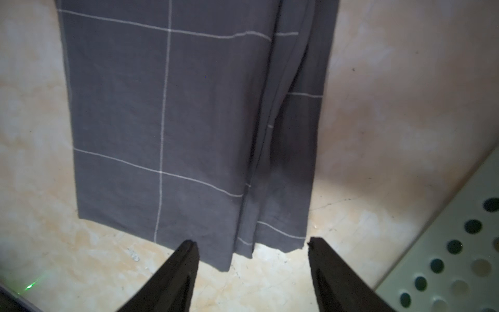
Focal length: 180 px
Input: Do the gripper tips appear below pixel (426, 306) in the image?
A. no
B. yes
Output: A
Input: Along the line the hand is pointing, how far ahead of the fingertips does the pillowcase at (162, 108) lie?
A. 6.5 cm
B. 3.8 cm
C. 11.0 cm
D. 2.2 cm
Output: A
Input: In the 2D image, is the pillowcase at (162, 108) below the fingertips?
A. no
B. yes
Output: A
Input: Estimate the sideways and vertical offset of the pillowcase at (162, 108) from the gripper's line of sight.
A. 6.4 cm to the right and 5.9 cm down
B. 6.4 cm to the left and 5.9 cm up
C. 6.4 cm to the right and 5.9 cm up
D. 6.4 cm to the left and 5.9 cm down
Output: B
